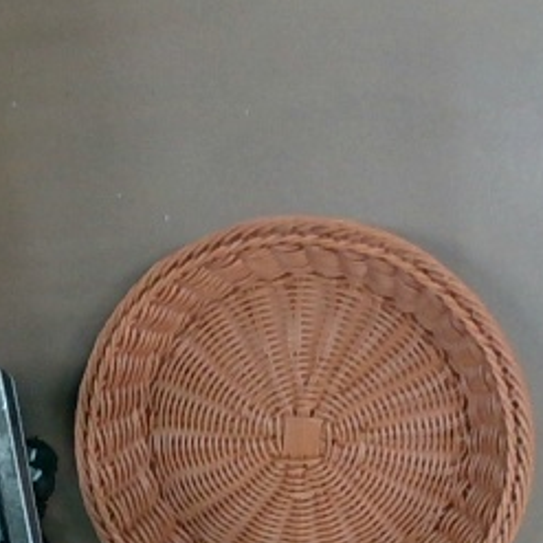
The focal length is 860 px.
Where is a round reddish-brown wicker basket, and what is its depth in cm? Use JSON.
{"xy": [306, 429], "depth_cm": 57.3}
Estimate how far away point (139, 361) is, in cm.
56.6
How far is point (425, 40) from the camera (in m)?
0.54
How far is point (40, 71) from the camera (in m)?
0.57
